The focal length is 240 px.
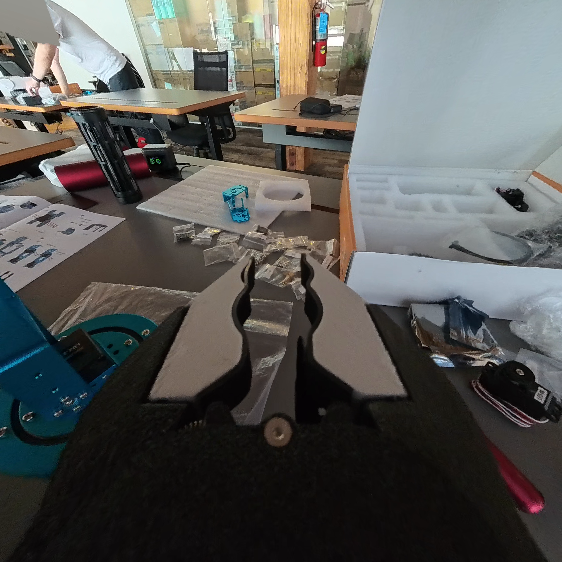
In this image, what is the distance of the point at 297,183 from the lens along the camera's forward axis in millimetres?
558

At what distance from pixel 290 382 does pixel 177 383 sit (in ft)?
0.669

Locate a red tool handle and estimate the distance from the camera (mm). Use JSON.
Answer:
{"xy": [514, 483], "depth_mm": 177}

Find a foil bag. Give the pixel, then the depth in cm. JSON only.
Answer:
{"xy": [450, 331], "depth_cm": 25.7}

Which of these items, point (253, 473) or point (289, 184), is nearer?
point (253, 473)

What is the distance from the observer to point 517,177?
429mm

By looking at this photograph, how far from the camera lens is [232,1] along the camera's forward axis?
3.253 meters

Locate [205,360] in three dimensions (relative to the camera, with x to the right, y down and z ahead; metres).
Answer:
(-0.023, 0.024, 0.072)

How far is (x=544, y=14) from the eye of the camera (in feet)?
0.824

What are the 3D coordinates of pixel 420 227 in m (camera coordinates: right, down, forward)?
(0.201, -0.077, 0.339)

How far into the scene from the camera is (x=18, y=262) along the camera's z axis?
404 millimetres

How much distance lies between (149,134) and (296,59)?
63.04 inches

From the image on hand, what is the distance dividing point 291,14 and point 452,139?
2.425 m

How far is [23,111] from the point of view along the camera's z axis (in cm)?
223.7

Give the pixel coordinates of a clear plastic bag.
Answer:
(127, 301)

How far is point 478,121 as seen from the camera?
356mm

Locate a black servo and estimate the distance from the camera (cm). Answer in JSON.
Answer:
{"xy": [514, 383], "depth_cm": 20.4}

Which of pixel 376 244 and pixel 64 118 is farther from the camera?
pixel 64 118

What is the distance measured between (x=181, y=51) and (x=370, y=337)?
559.2 centimetres

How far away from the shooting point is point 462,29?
0.268m

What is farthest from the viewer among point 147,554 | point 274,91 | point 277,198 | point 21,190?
point 274,91
